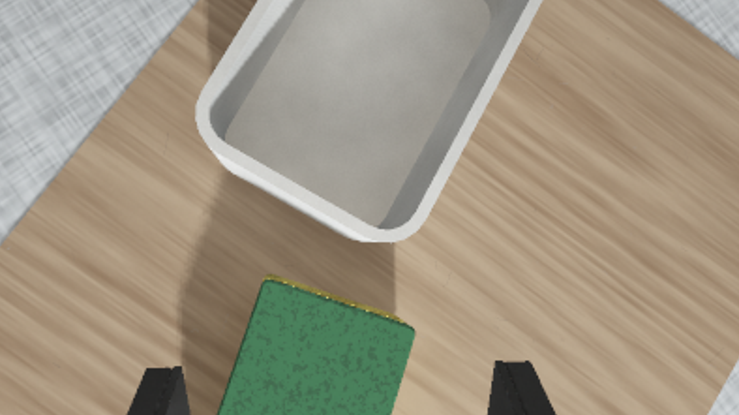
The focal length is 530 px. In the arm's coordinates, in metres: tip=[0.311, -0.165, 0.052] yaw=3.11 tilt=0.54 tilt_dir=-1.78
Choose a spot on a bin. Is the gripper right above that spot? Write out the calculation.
Bin: pixel (377, 44)
Where the gripper would land: (312, 322)
Error right in the image ≈ 0.034 m
Error up in the image ≈ 0.119 m
Image right, in the arm's axes = (cos(yaw), sin(yaw)) = (cos(3.11), sin(3.11)) = (-1.000, 0.032)
Image up, in the arm's axes = (-sin(yaw), cos(yaw)) = (-0.032, -1.000)
Move = error right × image right + error up × image up = 0.034 × (-1.000, 0.032) + 0.119 × (-0.032, -1.000) = (-0.038, -0.118) m
Target = tip + move = (0.311, -0.165) + (-0.038, -0.118) = (0.273, -0.283) m
Length of the move = √((-0.038)² + (-0.118)²) = 0.124 m
Lined up (within 0.02 m)? 0.124 ≥ 0.02, so no
